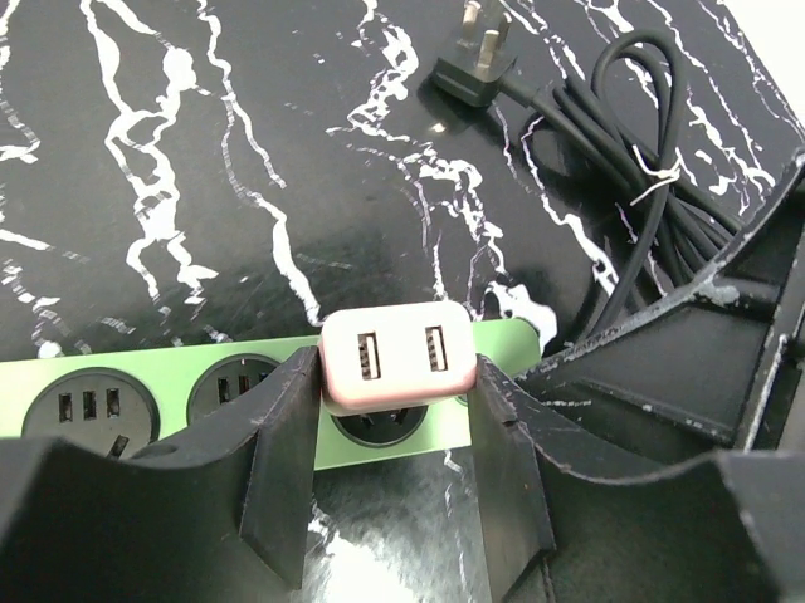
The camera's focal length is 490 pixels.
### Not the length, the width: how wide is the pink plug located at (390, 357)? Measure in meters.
It's about 0.027 meters across.

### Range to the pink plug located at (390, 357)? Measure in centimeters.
I'd estimate 12.9 centimeters.

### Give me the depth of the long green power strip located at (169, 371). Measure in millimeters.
Close to 173 millimeters.

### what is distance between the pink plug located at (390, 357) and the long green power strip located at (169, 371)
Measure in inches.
Around 3.6 inches, point to point.

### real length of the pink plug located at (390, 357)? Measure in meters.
Estimated 0.040 meters.

